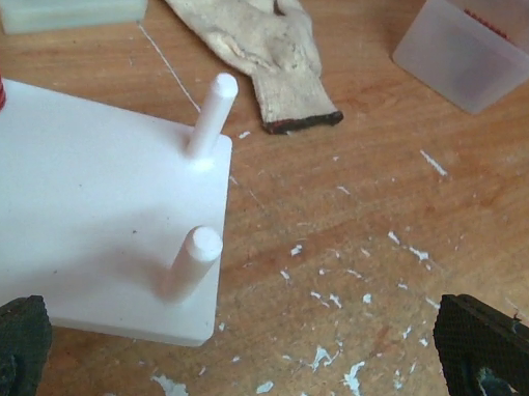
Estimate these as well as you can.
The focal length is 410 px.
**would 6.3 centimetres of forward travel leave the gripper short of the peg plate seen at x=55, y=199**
Yes.

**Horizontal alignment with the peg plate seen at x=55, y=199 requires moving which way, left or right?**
left

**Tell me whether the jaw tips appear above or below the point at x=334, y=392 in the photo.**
Above.

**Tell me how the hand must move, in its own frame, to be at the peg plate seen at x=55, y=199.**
Left: 9.0 centimetres, down: 2.4 centimetres, forward: 9.7 centimetres.

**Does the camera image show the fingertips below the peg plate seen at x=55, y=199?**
Yes.

